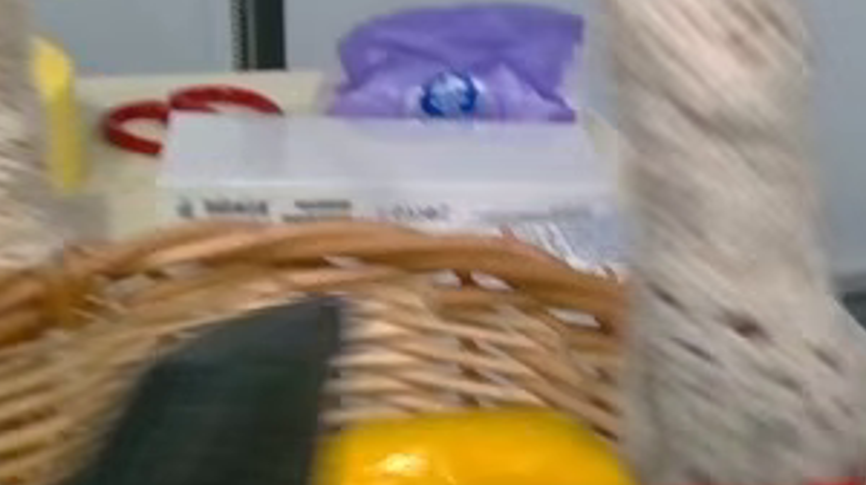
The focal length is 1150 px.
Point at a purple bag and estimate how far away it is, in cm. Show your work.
Location: (492, 62)
Endpoints: (342, 63), (573, 63)
Apparent span = 573 − 342 = 231 px
Real span ≈ 11.4 cm
Distance from the camera = focal length × real span / apparent span = 1150 × 11.4 / 231 = 56.8 cm
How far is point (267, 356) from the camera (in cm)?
8.4
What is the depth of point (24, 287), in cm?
23.2
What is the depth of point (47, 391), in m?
0.233
